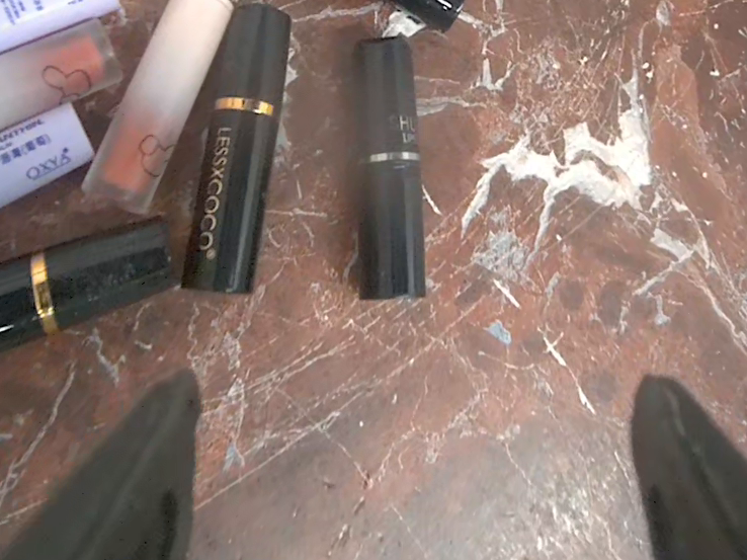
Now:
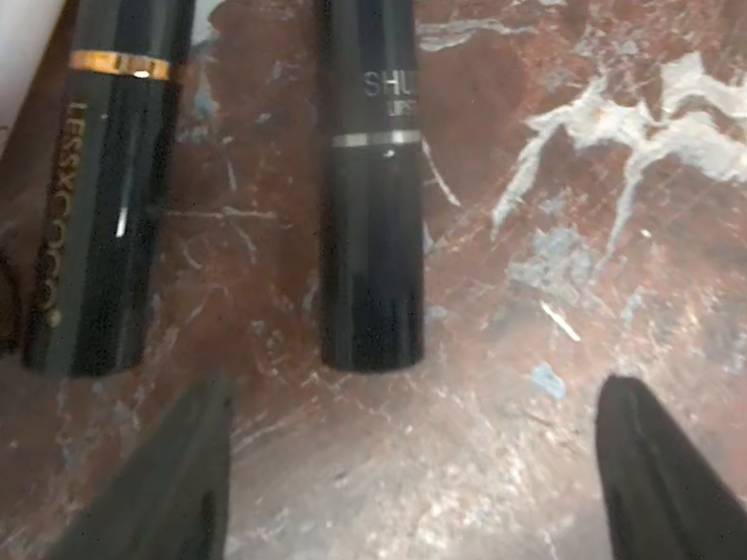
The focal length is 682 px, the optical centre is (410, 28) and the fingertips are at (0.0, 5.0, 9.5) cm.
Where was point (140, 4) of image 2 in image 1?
[259, 71]
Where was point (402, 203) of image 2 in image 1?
[410, 205]
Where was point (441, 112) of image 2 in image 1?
[428, 154]
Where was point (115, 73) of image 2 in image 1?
[245, 110]
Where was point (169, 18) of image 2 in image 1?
[274, 82]
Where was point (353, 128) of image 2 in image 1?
[383, 149]
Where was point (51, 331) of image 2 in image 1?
[209, 263]
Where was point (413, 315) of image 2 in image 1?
[418, 279]
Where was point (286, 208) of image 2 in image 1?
[333, 210]
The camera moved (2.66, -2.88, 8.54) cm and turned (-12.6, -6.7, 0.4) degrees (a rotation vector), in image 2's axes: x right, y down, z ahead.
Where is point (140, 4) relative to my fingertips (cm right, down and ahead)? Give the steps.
Match in image 1: (259, 71)
Lens distortion: small
With the camera's turn undone = (259, 71) rotated by (12.6, 6.7, -0.4) degrees = (340, -79)
Shift in x = 340 - 140 = 200 px
Pixels from centre = 340 - 410 = -70 px
Depth = (focal length * move right - pixels from centre * move ahead) / shift = (682 * 2.66 - (-70) * 8.54) / 200 = (1814.12 - (-597.8)) / 200 = 2411.92 / 200 = 12.1 cm
Right of the camera = (x - centre x) * depth / focal length = (140 - 410) * 12.1 / 682 = -4.8 cm
Down from the camera = (y - centre y) * depth / focal length = (4 - 28) * 12.1 / 682 = -0.4 cm
Offset = (right, down, depth) - fingertips = (-4.8, -0.4, 12.1) - (0.0, 5.0, 9.5) = (-4.8, -5.4, 2.6) cm
Between the fingers? no
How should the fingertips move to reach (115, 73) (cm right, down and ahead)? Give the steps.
Match in image 1: (245, 110)
Lens distortion: small
With the camera's turn undone = (245, 110) rotated by (12.6, 6.7, -0.4) degrees = (328, -40)
Shift in x = 328 - 115 = 213 px
Pixels from centre = 328 - 410 = -82 px
Depth = (focal length * move right - pixels from centre * move ahead) / shift = (682 * 2.66 - (-82) * 8.54) / 213 = (1814.12 - (-700.28)) / 213 = 2514.4 / 213 = 11.8 cm
Right of the camera = (x - centre x) * depth / focal length = (115 - 410) * 11.8 / 682 = -5.1 cm
Down from the camera = (y - centre y) * depth / focal length = (73 - 28) * 11.8 / 682 = 0.8 cm
Offset = (right, down, depth) - fingertips = (-5.1, 0.8, 11.8) - (0.0, 5.0, 9.5) = (-5.1, -4.2, 2.3) cm
Between the fingers? no
